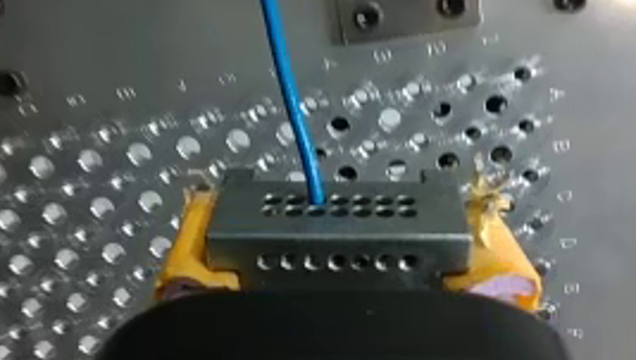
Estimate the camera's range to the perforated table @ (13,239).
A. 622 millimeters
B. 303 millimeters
B.
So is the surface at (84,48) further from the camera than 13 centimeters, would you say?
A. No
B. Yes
B.
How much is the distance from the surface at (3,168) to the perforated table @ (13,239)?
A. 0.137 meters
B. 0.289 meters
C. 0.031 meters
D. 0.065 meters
C.
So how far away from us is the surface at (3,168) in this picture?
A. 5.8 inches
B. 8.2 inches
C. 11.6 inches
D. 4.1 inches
C.
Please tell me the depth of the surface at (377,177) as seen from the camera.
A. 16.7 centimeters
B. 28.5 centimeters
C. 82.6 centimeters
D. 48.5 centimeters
B.
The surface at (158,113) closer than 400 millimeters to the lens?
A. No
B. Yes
B.
